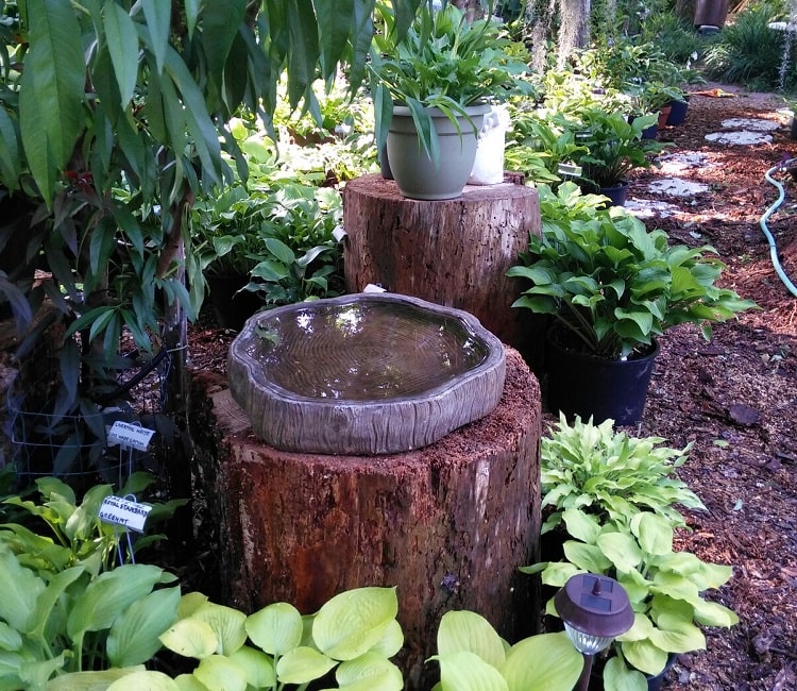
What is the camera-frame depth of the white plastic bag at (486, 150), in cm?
303.3
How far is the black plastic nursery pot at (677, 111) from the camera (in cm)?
861.7
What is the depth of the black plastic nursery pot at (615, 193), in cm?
526.2
